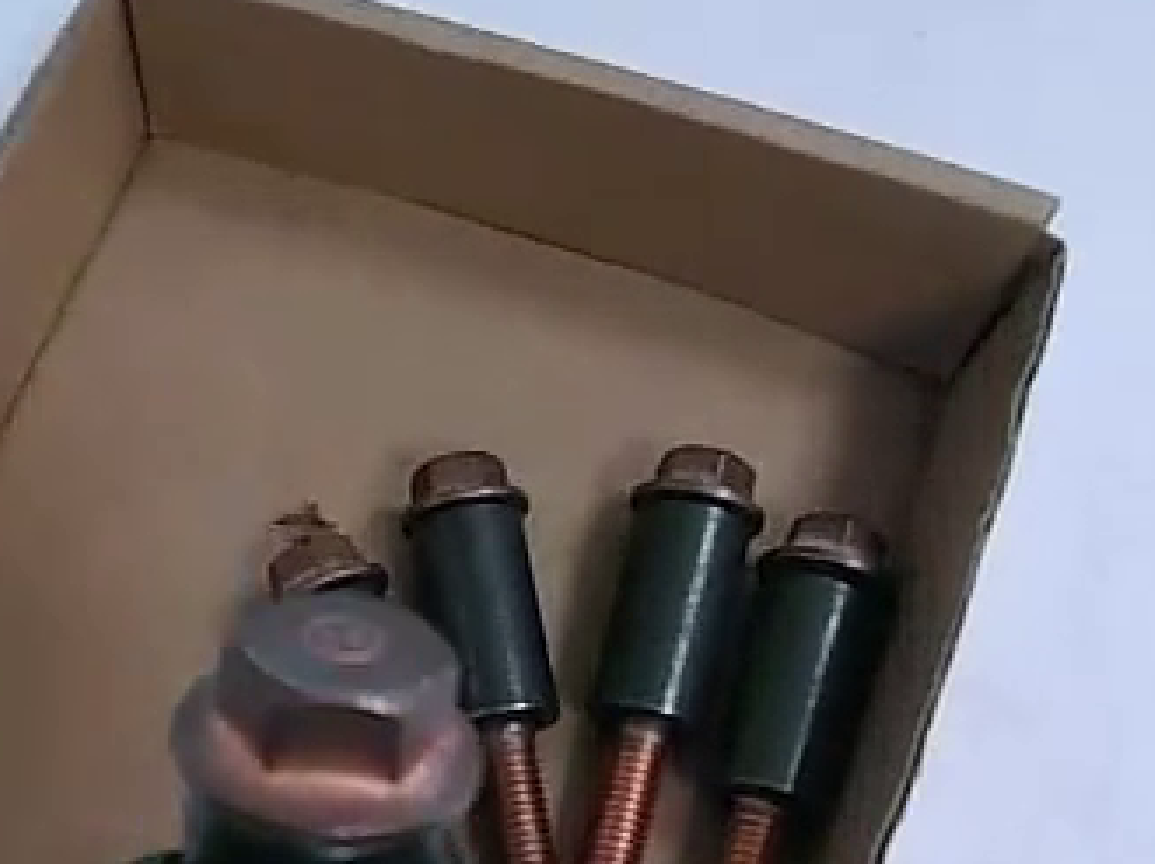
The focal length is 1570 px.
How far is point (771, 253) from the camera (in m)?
0.253
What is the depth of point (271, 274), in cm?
27.8
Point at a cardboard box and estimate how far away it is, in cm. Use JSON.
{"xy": [285, 243], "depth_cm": 28.0}
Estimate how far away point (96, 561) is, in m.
0.263
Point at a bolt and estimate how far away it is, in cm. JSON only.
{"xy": [680, 592], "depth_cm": 23.3}
